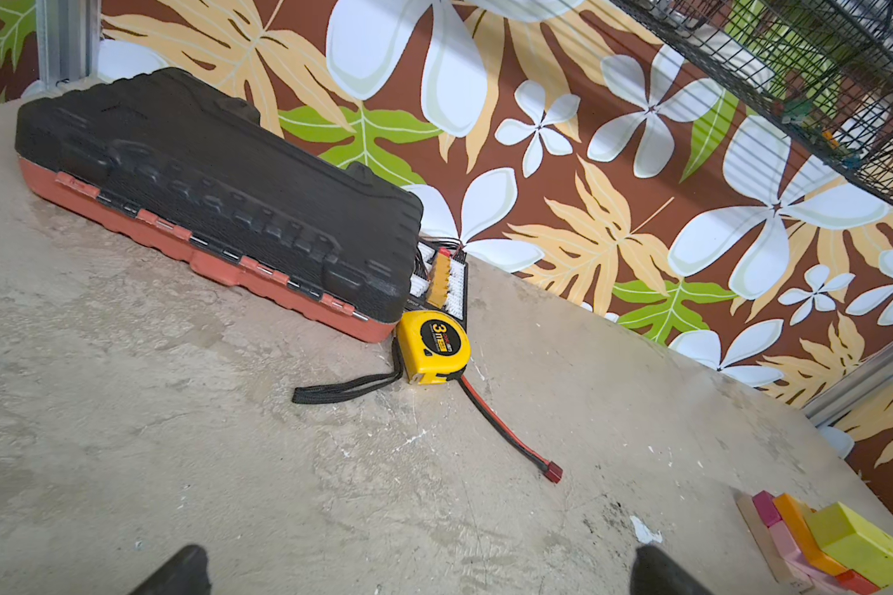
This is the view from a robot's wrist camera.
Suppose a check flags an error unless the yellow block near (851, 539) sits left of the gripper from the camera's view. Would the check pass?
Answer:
No
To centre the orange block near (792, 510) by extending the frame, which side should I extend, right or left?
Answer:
Right
